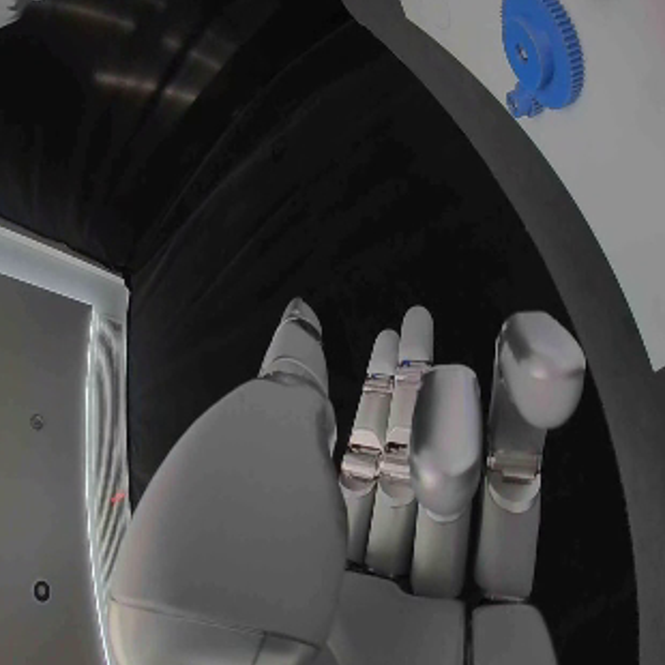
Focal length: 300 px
Query: Please report the distance between the lens and the point at column 249, row 219. Measure in inches. Leave out the unit.
Result: 35
Query: Please report the distance between the lens and the point at column 63, row 367. Measure in inches. Leave out the unit.
Result: 44
Query: Please report the distance between the lens and the point at column 215, row 374. Measure in inches. Leave out the unit.
Result: 34
Query: Please report the distance between the lens and the point at column 116, row 146. Measure in inches. Leave out the unit.
Result: 40
